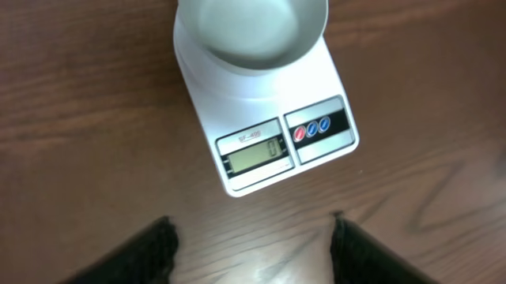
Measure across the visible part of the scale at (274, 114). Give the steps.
Physical size ≈ 15.1 cm
Endpoints: (196, 110), (332, 60)
Size in pixels = √((332 - 196)² + (110 - 60)²) = 145 px
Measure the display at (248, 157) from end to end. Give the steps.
Physical size ≈ 5.2 cm
Endpoints: (231, 164), (279, 145)
Size in pixels = √((279 - 231)² + (164 - 145)²) = 52 px
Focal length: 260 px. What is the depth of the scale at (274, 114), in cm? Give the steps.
Depth = focal length × physical size / size in pixels = 260 × 15.1 / 145 = 27.1 cm
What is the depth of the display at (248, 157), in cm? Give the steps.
Depth = focal length × physical size / size in pixels = 260 × 5.2 / 52 = 26.0 cm
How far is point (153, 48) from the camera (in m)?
0.268
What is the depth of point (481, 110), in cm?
32.3
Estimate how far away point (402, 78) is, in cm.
30.9
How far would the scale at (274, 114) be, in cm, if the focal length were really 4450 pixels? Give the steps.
Depth = focal length × physical size / size in pixels = 4450 × 15.1 / 145 = 463.4 cm
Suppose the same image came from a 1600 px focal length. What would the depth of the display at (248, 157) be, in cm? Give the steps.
Depth = focal length × physical size / size in pixels = 1600 × 5.2 / 52 = 160.0 cm
